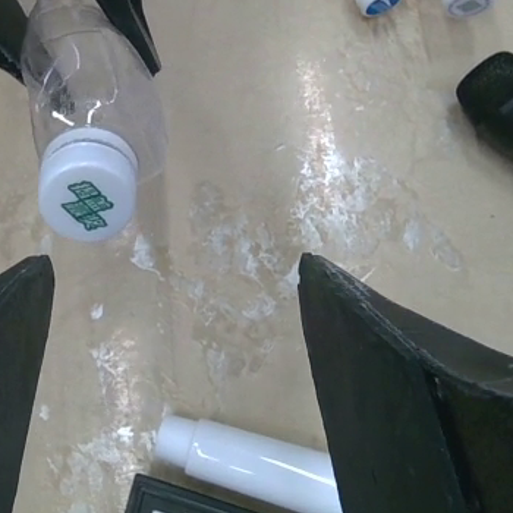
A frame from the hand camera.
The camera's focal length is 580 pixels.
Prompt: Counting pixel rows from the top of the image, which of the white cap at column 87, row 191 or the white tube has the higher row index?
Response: The white tube

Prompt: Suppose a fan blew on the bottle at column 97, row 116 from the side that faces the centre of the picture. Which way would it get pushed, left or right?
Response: Left

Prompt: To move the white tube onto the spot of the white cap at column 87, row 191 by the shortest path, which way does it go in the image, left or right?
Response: Left

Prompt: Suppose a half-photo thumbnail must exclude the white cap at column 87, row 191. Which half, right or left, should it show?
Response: Right

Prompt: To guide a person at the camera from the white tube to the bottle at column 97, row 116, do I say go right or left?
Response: Left

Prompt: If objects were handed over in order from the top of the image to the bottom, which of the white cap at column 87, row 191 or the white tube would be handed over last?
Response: The white tube

